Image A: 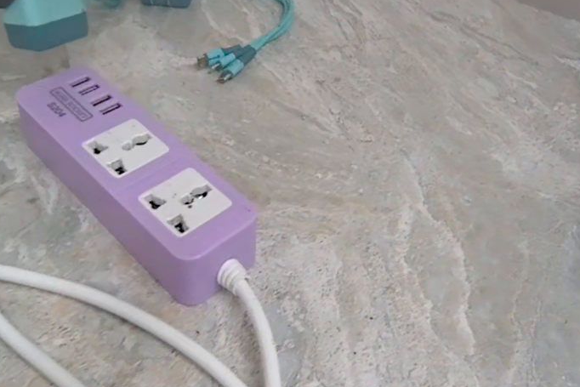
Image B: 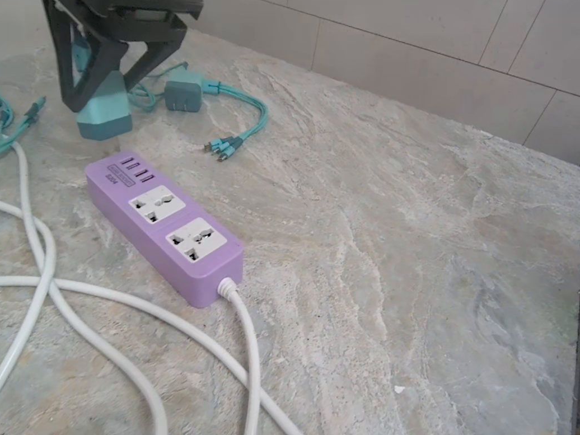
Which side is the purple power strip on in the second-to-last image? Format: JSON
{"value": "left"}

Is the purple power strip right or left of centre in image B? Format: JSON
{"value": "left"}

